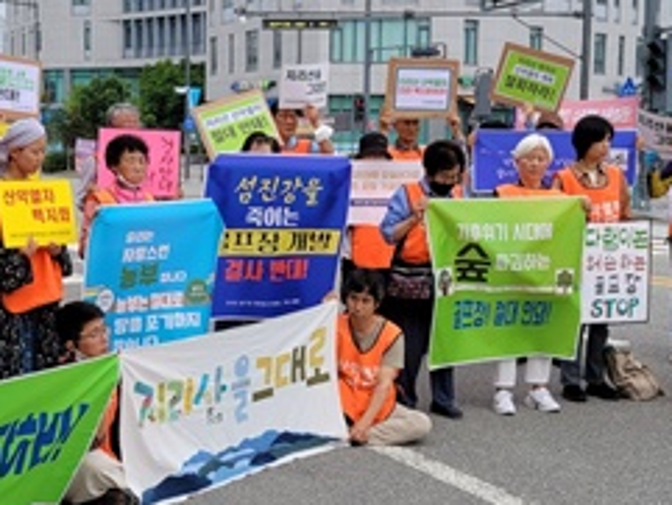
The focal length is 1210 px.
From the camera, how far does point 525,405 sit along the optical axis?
26.7 feet

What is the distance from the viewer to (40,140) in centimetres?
612

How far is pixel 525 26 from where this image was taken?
204ft

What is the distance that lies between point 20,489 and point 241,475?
1.92m

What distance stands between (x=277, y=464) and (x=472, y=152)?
502 cm

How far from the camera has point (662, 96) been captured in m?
21.8

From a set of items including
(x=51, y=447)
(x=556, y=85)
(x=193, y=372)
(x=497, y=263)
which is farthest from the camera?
(x=556, y=85)

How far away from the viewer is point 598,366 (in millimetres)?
8383

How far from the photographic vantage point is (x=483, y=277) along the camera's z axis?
305 inches

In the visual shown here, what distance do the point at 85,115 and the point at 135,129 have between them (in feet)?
220

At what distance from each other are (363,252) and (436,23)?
56.8 meters

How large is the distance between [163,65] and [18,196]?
2913 inches

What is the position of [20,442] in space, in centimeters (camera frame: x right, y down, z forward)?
(-112, 67, 421)

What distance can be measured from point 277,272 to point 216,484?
2.33 meters

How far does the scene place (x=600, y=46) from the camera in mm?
71785

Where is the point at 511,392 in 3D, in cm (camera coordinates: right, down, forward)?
(119, 95, 840)

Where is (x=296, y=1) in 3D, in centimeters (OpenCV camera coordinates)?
(-216, -1357, 6593)

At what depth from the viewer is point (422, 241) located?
24.8 ft

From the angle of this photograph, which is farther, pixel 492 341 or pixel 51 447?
pixel 492 341

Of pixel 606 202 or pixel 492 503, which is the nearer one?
pixel 492 503

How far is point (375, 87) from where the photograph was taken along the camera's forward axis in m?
65.1

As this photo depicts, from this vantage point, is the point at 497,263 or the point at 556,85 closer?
the point at 497,263

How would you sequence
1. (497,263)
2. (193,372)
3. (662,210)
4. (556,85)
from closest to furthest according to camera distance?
1. (193,372)
2. (497,263)
3. (556,85)
4. (662,210)
